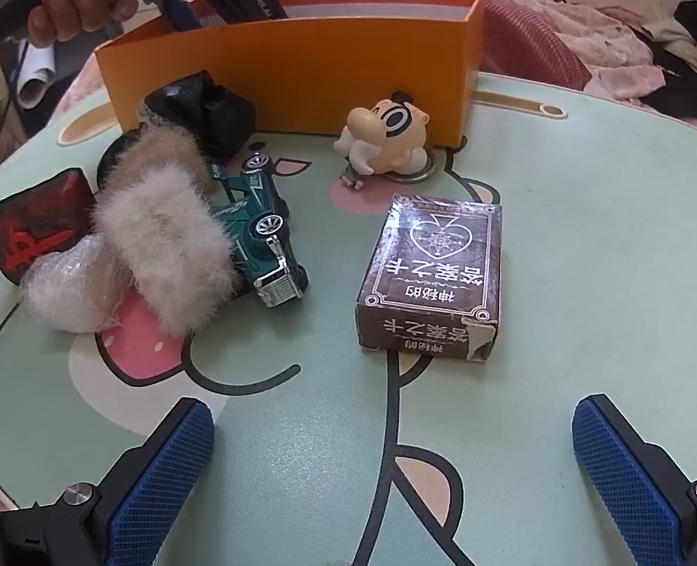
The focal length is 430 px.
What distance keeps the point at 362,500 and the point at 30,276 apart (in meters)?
0.148

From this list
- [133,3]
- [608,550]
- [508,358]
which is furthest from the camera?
[133,3]

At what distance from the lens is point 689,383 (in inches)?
4.22

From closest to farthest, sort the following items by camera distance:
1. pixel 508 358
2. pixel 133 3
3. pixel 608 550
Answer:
pixel 608 550, pixel 508 358, pixel 133 3

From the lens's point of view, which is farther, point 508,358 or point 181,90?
point 181,90

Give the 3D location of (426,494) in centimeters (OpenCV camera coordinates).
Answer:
(1.9, 5.6, 10.1)

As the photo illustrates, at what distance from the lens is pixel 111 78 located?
0.233m

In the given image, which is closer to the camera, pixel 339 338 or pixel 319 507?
pixel 319 507

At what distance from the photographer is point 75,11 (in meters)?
0.156

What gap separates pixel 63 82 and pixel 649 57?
1911 mm

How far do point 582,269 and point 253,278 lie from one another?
0.395 feet

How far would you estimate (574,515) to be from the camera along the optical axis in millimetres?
90

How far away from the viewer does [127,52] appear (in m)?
0.213

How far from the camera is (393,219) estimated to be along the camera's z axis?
5.68 inches

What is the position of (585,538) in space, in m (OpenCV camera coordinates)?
(0.060, 0.068, 0.084)

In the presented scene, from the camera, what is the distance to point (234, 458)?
11.3cm

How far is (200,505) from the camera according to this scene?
103 millimetres

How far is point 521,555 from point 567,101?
0.275 meters

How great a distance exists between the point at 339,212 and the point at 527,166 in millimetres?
99

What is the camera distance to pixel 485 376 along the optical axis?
0.402ft

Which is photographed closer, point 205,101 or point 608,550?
point 608,550

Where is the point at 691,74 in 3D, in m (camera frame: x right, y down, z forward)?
(0.819, -0.514, 0.693)

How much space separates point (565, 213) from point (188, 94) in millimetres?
183
